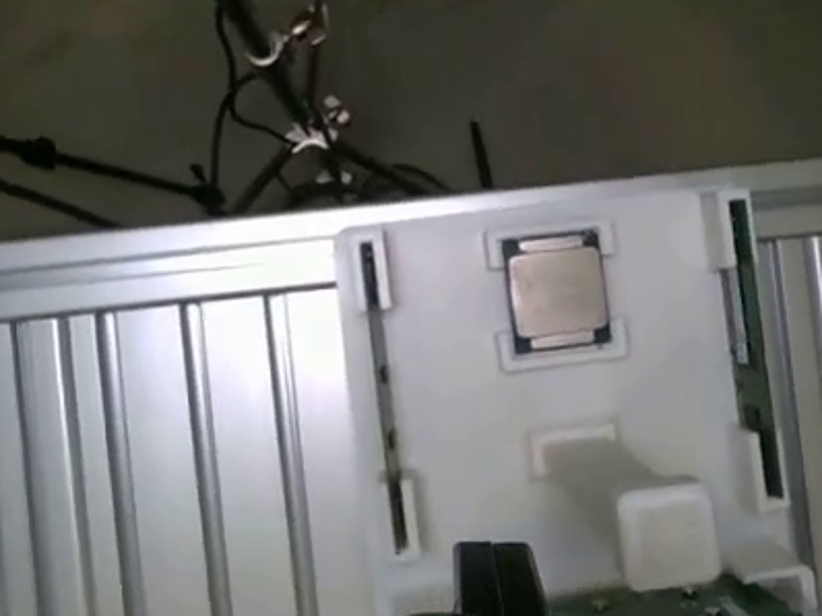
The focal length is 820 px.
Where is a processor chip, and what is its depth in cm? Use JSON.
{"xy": [556, 275], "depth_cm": 36.9}
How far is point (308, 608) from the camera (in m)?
0.379
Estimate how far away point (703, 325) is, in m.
0.385
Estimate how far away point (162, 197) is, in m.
1.218
